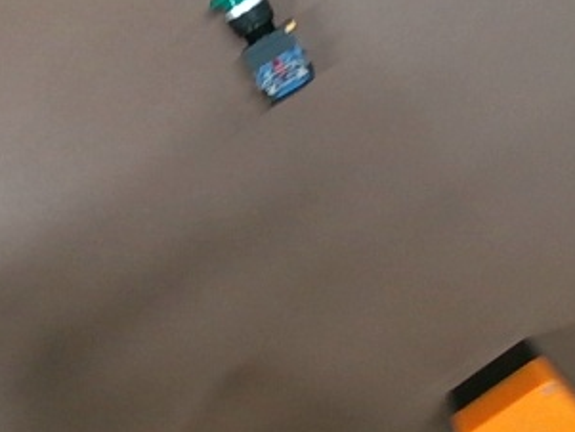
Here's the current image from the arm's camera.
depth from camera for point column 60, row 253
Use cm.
55.2
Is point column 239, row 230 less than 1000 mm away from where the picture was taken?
yes
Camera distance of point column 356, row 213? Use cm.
52.6
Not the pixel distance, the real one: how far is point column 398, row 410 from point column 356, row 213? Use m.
0.157
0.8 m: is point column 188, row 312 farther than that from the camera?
no
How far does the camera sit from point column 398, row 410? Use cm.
56.7
